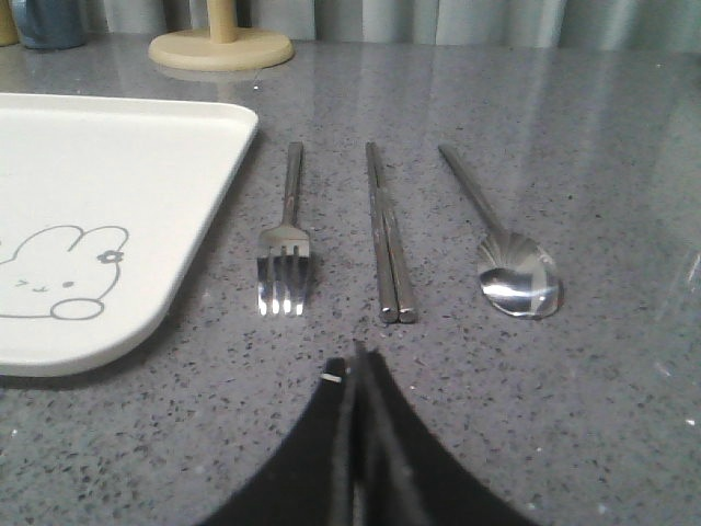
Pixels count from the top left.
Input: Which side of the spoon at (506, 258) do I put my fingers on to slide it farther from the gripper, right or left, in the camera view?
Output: Left.
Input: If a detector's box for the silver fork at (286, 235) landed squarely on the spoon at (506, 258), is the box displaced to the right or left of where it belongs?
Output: Right.
